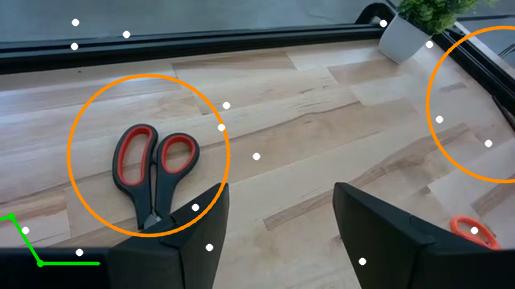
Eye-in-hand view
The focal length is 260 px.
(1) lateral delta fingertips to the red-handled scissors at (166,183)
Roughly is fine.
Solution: 9 cm to the left
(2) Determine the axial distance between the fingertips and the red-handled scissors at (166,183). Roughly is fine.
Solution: 11 cm
